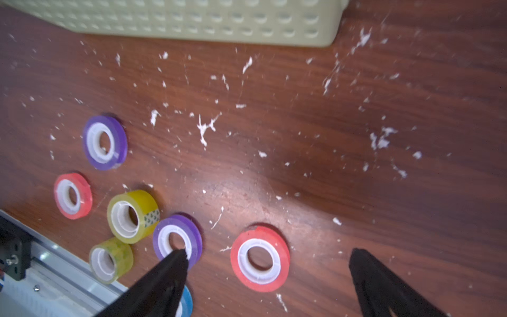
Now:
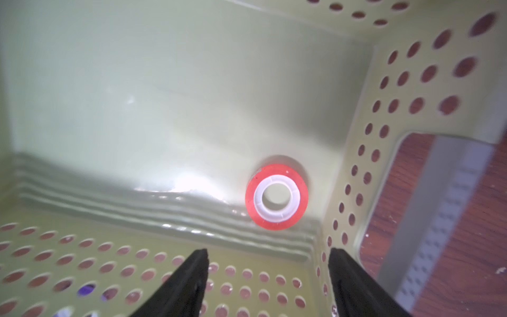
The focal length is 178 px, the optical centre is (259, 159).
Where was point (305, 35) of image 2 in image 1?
out of view
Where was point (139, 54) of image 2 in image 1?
out of view
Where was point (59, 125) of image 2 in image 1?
out of view
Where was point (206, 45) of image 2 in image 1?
out of view
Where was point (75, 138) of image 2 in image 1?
out of view
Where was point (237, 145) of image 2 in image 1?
out of view
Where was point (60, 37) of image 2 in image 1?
out of view
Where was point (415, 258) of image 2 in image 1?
moved
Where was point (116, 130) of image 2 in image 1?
out of view
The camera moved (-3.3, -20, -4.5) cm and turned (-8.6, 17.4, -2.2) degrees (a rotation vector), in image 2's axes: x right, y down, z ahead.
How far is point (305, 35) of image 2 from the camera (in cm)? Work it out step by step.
In image 1: out of view, so can't triangulate
Depth ≈ 13.4 cm
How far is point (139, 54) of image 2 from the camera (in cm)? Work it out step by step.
In image 1: out of view, so can't triangulate
Depth ≈ 13.3 cm
